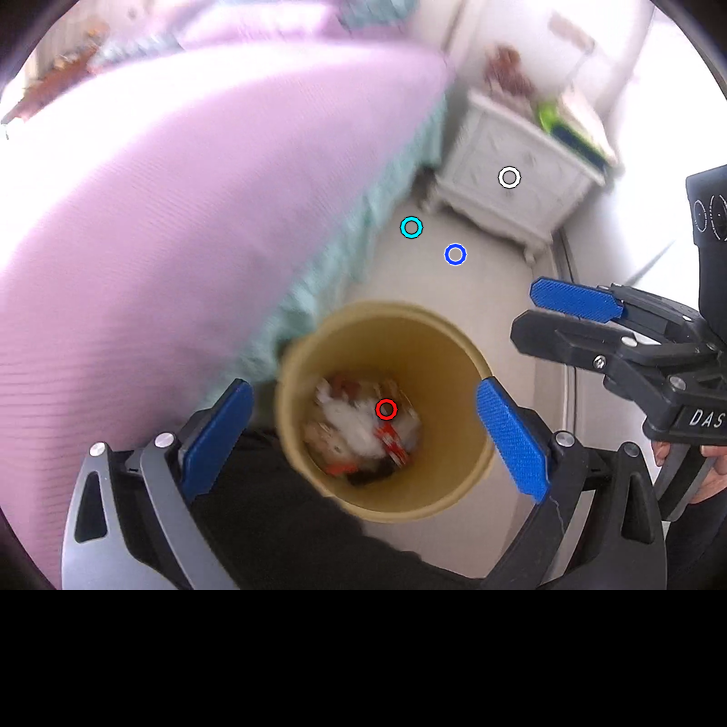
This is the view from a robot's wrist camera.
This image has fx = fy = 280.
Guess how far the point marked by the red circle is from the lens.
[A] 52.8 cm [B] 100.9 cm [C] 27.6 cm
A
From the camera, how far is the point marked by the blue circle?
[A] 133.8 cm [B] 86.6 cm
B
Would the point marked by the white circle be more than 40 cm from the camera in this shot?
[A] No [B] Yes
B
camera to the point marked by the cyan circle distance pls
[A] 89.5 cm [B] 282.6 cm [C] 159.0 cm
A
